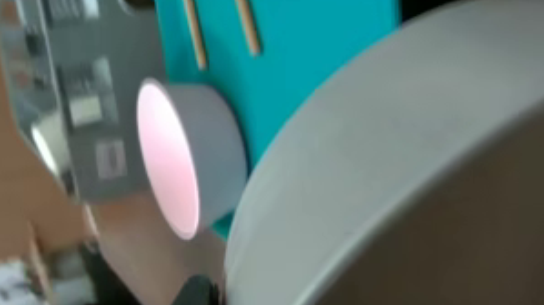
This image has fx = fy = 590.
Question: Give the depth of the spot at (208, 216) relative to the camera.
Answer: approximately 42.0 centimeters

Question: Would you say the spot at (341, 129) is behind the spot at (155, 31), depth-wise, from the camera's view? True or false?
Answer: false

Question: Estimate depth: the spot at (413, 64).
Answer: approximately 8.6 centimeters

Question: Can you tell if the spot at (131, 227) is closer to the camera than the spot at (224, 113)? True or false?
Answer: false

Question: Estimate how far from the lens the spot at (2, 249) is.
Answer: approximately 99.2 centimeters

